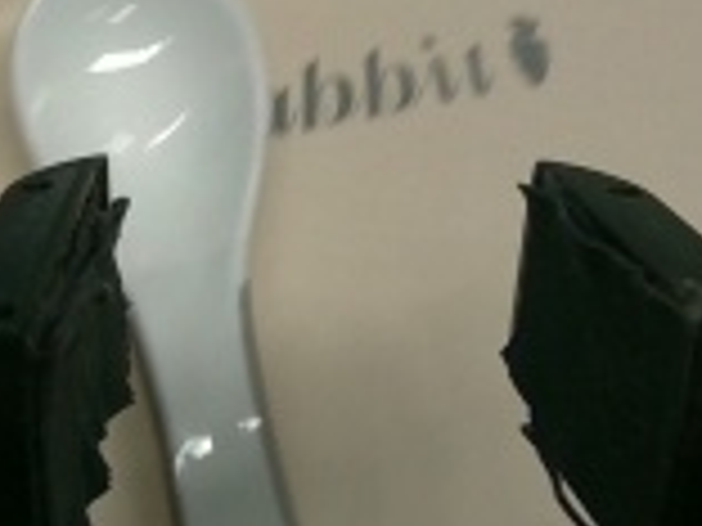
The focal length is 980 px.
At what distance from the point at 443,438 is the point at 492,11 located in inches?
4.01

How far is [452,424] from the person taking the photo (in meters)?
0.153

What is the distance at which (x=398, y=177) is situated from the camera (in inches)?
7.07

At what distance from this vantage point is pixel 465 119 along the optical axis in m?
0.191

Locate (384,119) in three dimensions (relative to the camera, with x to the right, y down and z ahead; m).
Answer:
(0.006, -0.028, 0.187)

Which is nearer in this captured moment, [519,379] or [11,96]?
[519,379]

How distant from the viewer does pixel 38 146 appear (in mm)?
158

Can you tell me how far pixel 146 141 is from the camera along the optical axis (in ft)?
0.535

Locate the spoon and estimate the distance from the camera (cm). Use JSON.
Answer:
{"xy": [164, 231], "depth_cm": 15.8}

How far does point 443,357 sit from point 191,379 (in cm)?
4.1

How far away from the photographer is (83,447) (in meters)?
0.084

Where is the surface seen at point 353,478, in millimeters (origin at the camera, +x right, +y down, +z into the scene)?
(0, 31, 145)

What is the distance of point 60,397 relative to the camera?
76 mm

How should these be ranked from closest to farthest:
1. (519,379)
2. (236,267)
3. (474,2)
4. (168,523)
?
(519,379), (168,523), (236,267), (474,2)

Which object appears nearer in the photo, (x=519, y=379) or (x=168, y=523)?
(x=519, y=379)

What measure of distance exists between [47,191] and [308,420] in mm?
68

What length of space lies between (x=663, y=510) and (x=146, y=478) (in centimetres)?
8.0

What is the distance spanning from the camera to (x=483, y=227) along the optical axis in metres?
0.177
